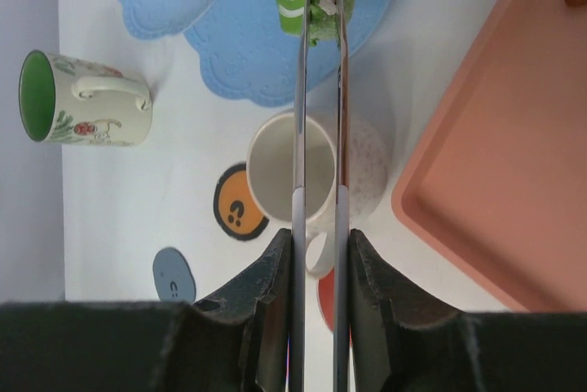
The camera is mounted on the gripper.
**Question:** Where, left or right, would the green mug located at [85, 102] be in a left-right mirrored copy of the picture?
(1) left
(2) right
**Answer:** 2

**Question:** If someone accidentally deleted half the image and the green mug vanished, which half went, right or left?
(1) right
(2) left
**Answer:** 2

